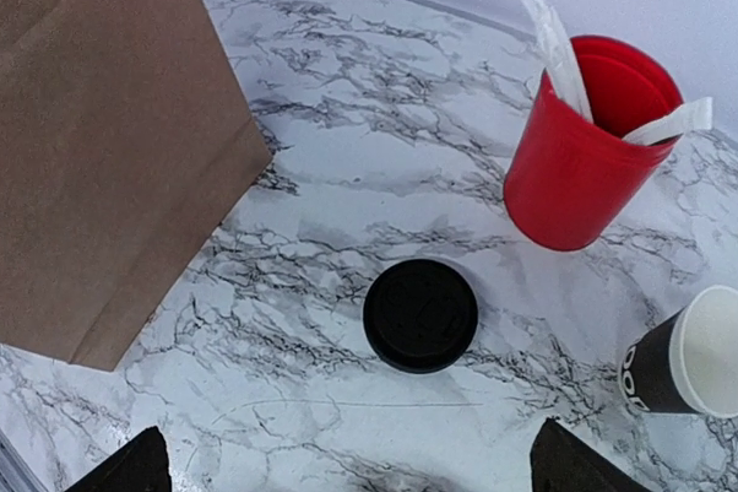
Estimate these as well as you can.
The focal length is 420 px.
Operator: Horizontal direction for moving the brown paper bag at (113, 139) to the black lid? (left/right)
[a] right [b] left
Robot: [a]
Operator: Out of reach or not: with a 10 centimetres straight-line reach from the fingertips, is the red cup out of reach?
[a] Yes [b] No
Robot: [a]
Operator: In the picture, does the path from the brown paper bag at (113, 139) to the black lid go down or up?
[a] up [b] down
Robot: [b]
